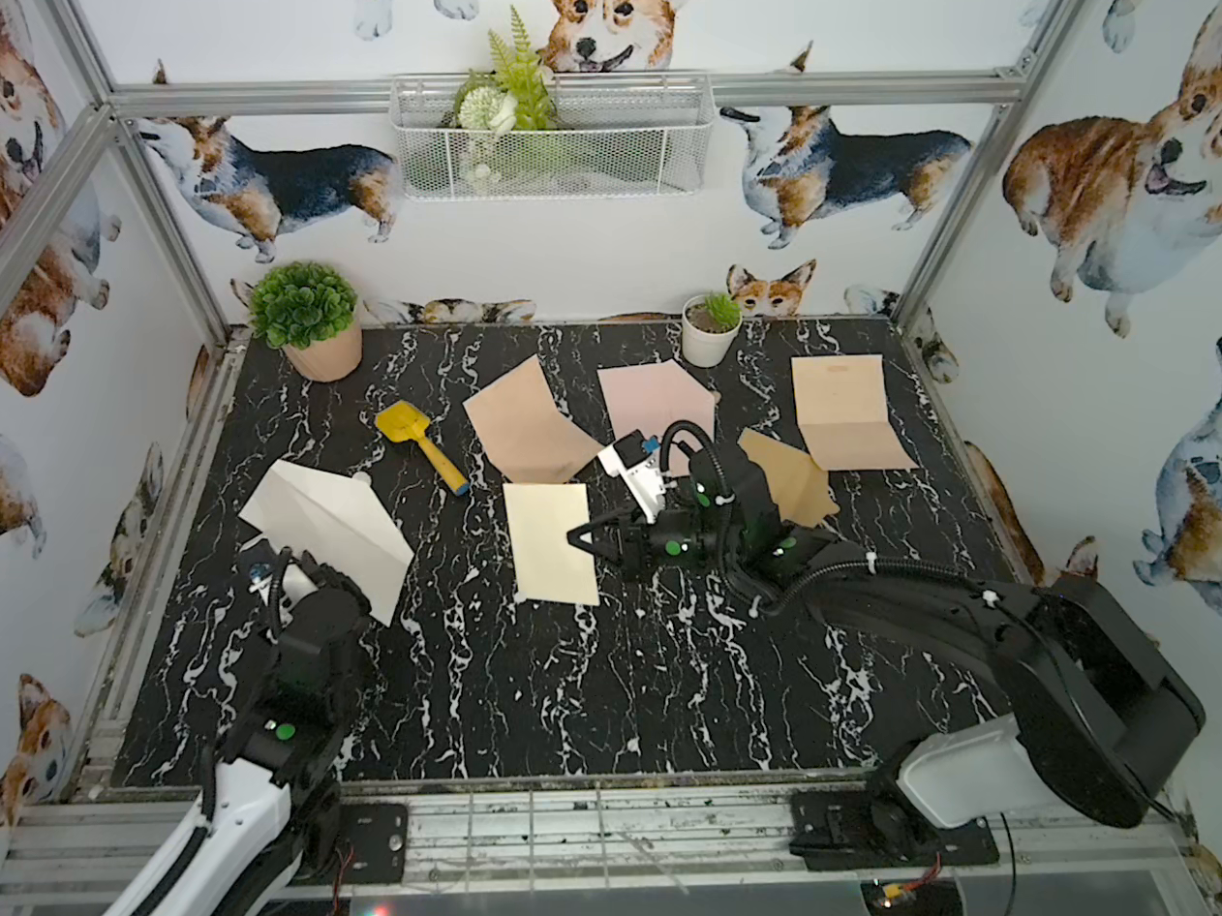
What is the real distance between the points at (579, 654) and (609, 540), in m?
0.162
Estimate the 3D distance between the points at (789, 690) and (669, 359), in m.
0.531
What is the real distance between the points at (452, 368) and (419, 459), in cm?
18.7
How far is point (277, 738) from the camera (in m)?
0.611
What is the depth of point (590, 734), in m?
0.828
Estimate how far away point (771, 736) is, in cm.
82.4
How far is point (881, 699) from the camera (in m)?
0.851
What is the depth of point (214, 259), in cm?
116.0
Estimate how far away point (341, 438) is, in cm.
109.9
